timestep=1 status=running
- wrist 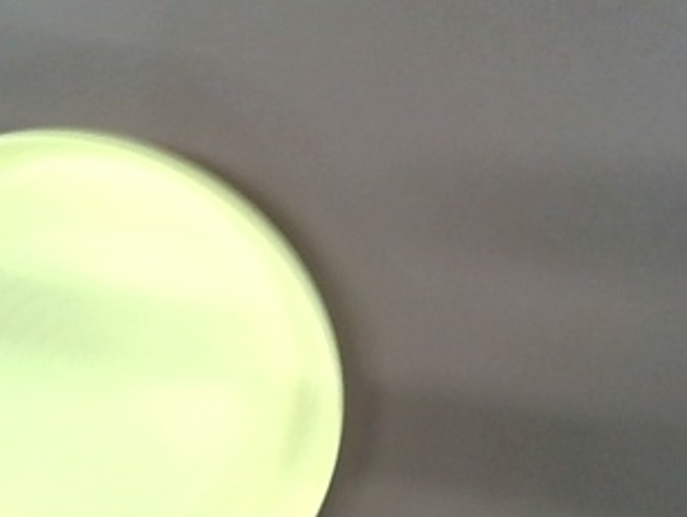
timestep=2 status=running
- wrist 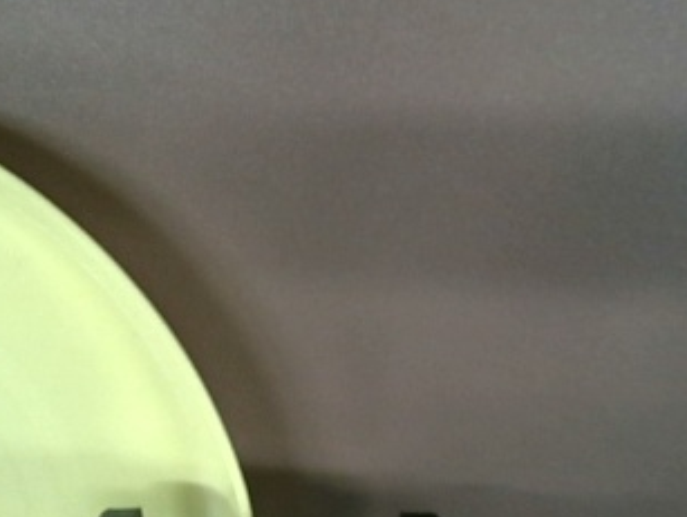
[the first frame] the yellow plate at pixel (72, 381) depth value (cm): 30.6
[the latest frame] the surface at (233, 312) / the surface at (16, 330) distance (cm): 3.9
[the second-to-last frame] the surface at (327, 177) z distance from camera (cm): 29.0
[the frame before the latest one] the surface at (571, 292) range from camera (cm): 29.6
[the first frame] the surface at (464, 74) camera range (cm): 28.0
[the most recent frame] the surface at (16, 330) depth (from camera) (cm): 15.5
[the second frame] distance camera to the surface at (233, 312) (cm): 16.0
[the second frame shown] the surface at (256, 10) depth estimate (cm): 14.7
